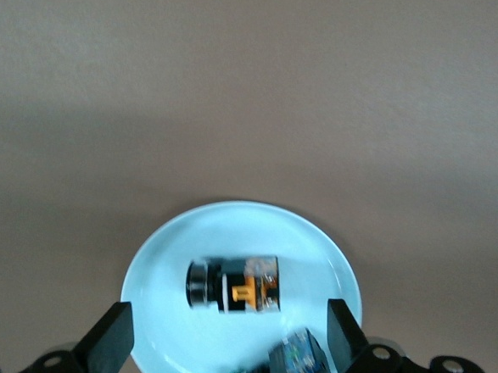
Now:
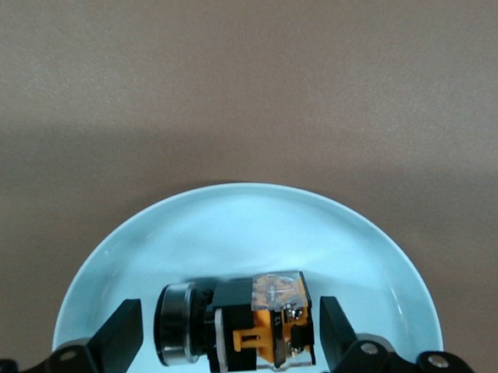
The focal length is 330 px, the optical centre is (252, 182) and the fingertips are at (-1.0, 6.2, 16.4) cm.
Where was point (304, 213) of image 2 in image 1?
[280, 220]
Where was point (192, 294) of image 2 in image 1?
[208, 267]
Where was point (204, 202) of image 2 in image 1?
[216, 211]
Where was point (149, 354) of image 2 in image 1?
[183, 300]
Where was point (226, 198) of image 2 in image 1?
[230, 210]
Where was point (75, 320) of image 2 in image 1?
[135, 278]
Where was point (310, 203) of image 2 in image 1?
[283, 214]
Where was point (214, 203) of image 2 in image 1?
[223, 212]
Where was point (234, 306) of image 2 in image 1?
[234, 275]
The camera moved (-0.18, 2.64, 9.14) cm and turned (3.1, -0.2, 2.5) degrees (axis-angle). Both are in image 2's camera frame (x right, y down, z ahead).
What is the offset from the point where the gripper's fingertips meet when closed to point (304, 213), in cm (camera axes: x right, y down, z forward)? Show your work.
In image 1: (280, 220)
Lens distortion: small
Without the rotation = (280, 220) rotated by (-3.1, 0.2, -2.5) degrees = (283, 237)
Parallax in y = 237 - 213 = 24 px
Pixels from centre = 237 - 182 = 55 px
Depth = (focal length * move down - pixels from centre * move ahead) / parallax = (330 * 2.64 - 55 * 9.14) / 24 = (871.2 - 502.7) / 24 = 368.5 / 24 = 15.4 cm
Right of the camera = (x - centre x) * depth / focal length = (304 - 252) * 15.4 / 330 = 2.4 cm
Down from the camera = (y - centre y) * depth / focal length = (213 - 182) * 15.4 / 330 = 1.4 cm
From the fingertips = (right, down, depth) - fingertips = (2.4, 1.4, 15.4) - (-1.0, 6.2, 16.4) = (3.4, -4.8, -1.0) cm
Between the fingers? no
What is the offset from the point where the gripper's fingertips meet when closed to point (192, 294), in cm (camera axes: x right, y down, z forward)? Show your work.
In image 1: (208, 267)
Lens distortion: small
Without the rotation = (208, 267) rotated by (-3.1, 0.2, -2.5) degrees = (213, 288)
Parallax in x = 213 - 192 = 21 px
Pixels from centre = 213 - 252 = -39 px
Depth = (focal length * move right - pixels from centre * move ahead) / parallax = (330 * (-0.18) - (-39) * 9.14) / 21 = (-59.4 - (-356.46)) / 21 = 297.06 / 21 = 14.1 cm
Right of the camera = (x - centre x) * depth / focal length = (192 - 252) * 14.1 / 330 = -2.6 cm
Down from the camera = (y - centre y) * depth / focal length = (294 - 182) * 14.1 / 330 = 4.8 cm
From the fingertips = (right, down, depth) - fingertips = (-2.6, 4.8, 14.1) - (-1.0, 6.2, 16.4) = (-1.6, -1.4, -2.3) cm
Between the fingers? maybe
